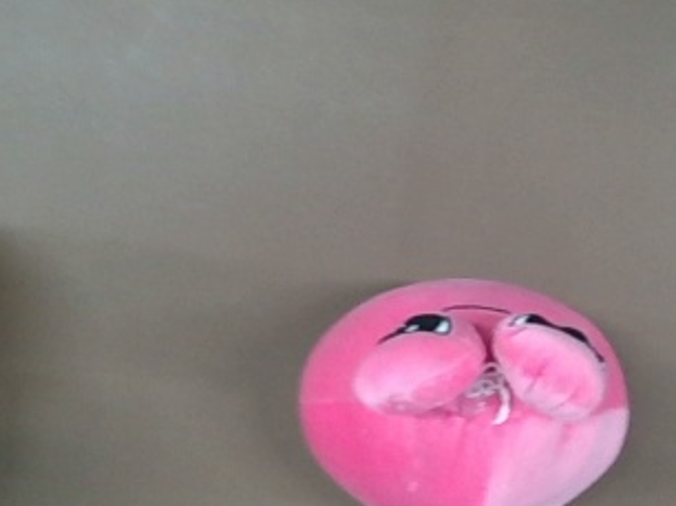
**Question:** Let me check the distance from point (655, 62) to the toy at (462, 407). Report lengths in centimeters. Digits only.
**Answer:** 26

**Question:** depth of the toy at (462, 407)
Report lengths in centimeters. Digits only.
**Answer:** 39

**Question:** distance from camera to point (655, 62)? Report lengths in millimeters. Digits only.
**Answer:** 516

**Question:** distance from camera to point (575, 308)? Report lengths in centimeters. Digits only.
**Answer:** 53

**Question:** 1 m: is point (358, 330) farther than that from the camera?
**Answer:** No.

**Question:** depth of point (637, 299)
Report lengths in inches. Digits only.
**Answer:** 21

